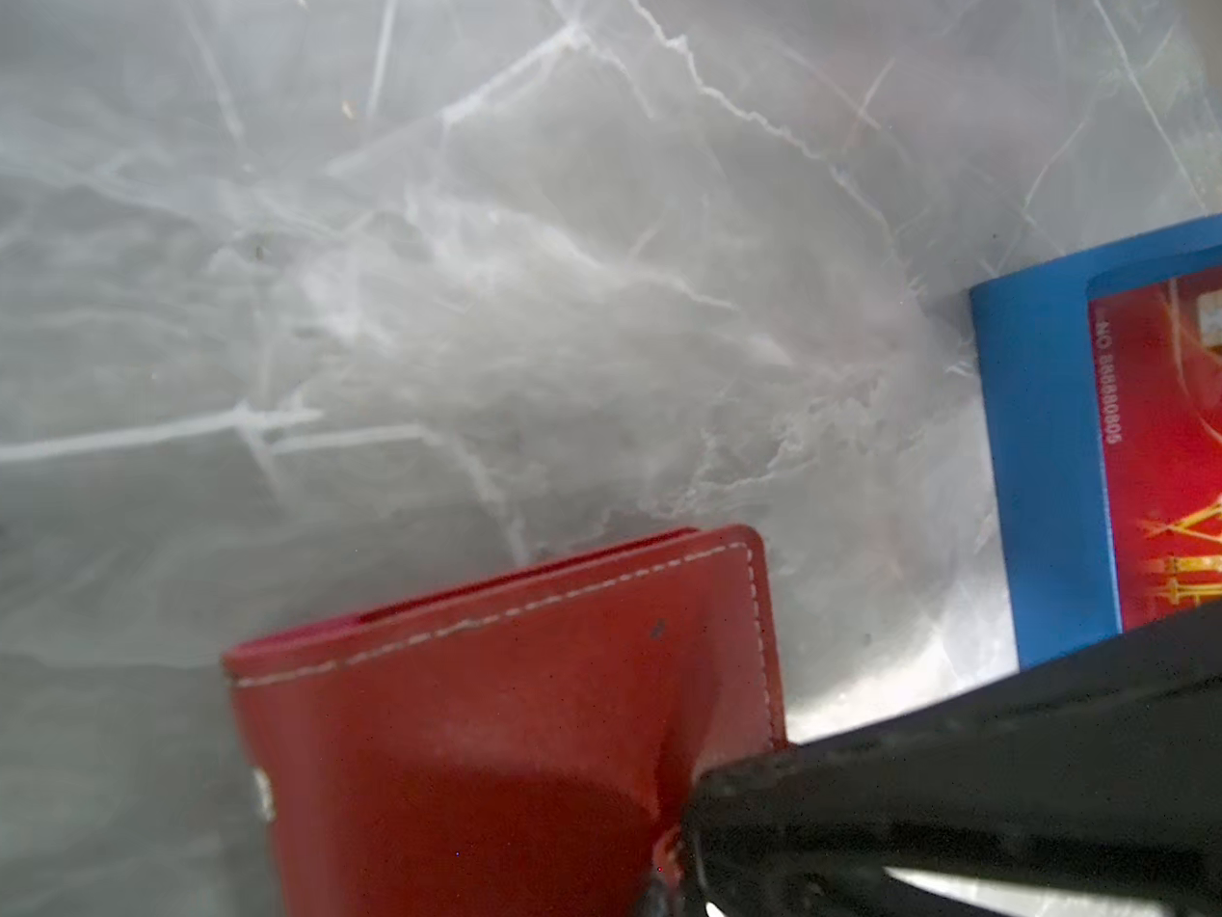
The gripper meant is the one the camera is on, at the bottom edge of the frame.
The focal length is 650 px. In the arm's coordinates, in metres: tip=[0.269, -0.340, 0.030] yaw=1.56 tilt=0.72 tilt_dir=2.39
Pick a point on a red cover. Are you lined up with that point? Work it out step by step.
Red cover: pixel (483, 736)
Going straight down, the gripper lands at: (690, 906)
Error right in the image ~ -0.030 m
Error up in the image ~ 0.027 m
Image right, in the arm's axes = (cos(yaw), sin(yaw)) = (cos(1.56), sin(1.56)) = (0.011, 1.000)
Image up, in the arm's axes = (-sin(yaw), cos(yaw)) = (-1.000, 0.011)
Move = error right * image right + error up * image up = -0.030 * (0.011, 1.000) + 0.027 * (-1.000, 0.011) = (-0.027, -0.030) m
Target = tip + move = (0.269, -0.340) + (-0.027, -0.030) = (0.242, -0.370) m
Distance to move = sqrt((-0.027)**2 + (-0.030)**2) = 0.040 m
Lined up (within 0.02 m)? 0.040 >= 0.02, so no
